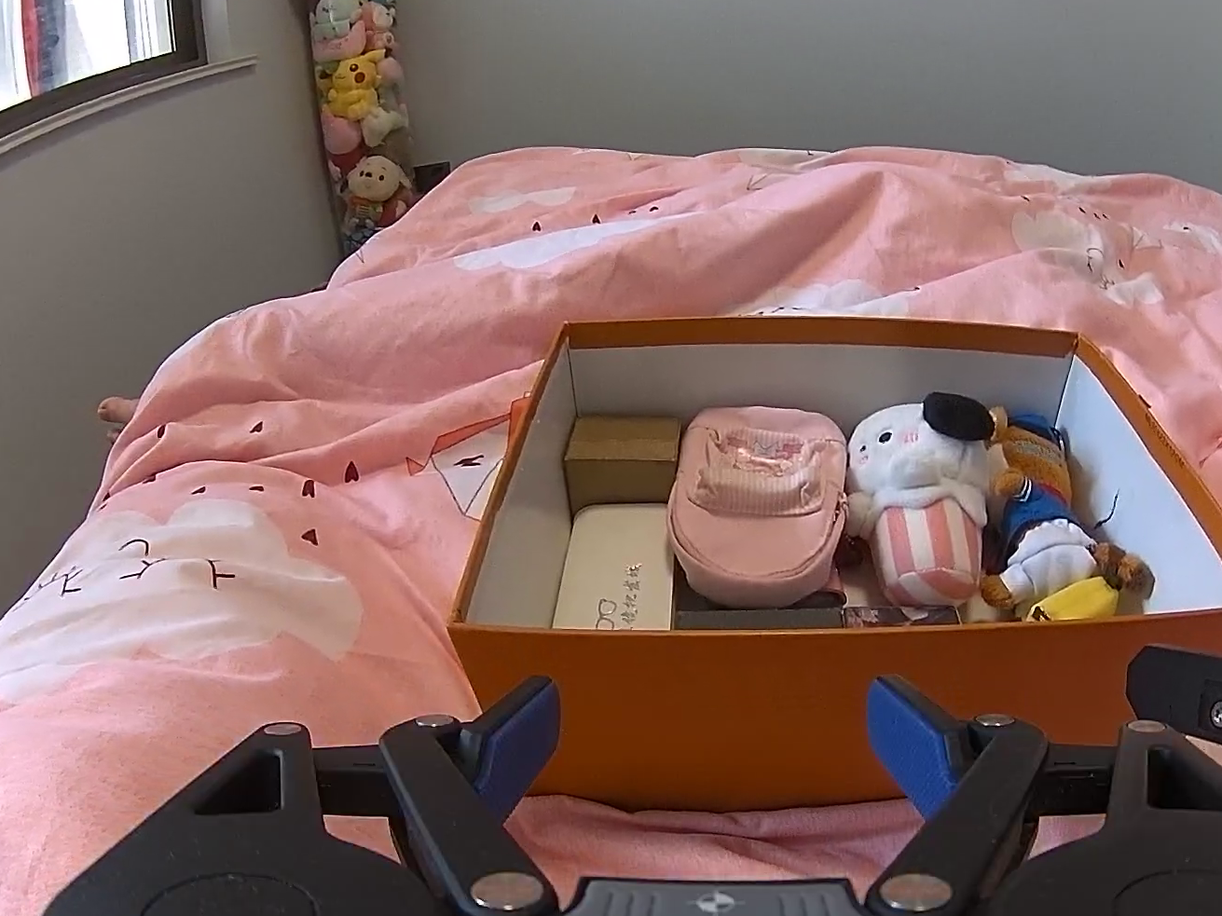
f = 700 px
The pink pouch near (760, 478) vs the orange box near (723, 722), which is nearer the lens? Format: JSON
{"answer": "orange box"}
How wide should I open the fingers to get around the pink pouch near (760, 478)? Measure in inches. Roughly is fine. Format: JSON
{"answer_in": 3}
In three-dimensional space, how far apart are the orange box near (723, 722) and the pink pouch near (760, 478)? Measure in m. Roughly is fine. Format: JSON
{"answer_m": 0.14}
